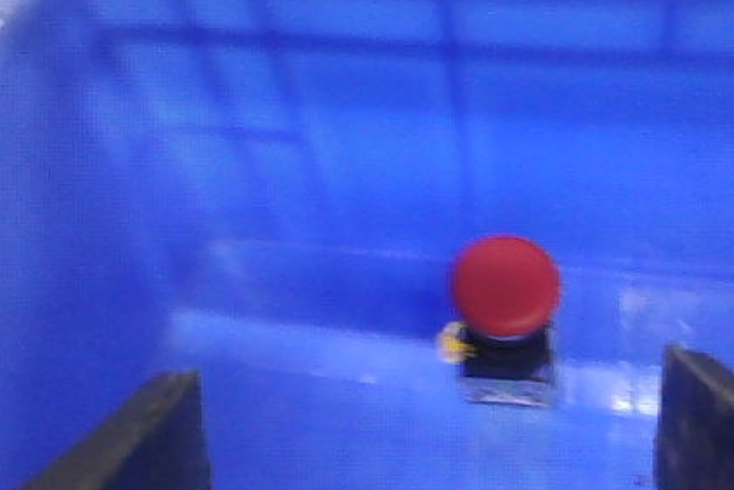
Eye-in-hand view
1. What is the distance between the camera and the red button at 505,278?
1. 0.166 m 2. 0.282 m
2
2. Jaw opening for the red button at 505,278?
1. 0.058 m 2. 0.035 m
2
